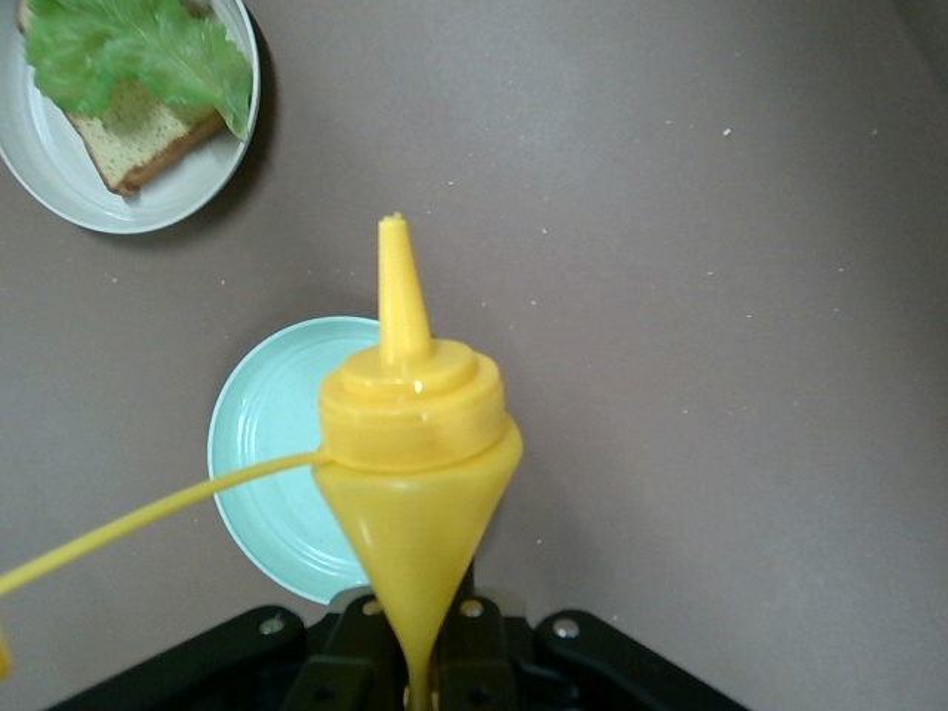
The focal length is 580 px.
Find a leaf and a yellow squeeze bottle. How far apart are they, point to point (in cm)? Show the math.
Leaf: at (86, 45), depth: about 36.0 cm
Yellow squeeze bottle: at (422, 448), depth: about 10.7 cm
Difference across the image: about 32.0 cm
Depth difference = 36.0 - 10.7 = 25.3 cm
Distance = sqrt(difference across the image^2 + depth difference^2) = sqrt(32.0^2 + 25.3^2) = 40.8 cm
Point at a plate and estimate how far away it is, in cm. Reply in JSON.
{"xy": [40, 147], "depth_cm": 40.0}
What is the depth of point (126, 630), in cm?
44.6
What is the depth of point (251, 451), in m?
0.403
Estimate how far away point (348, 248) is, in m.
0.391
